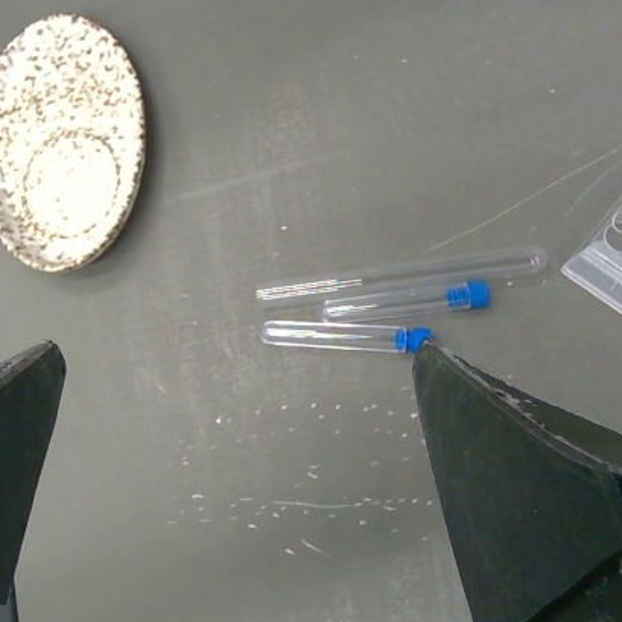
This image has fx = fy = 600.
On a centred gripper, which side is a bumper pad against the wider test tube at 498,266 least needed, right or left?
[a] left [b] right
a
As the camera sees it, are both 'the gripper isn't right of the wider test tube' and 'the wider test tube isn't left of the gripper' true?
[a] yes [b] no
a
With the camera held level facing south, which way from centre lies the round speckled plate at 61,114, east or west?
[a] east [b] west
a
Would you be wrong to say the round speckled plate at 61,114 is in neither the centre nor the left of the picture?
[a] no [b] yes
b
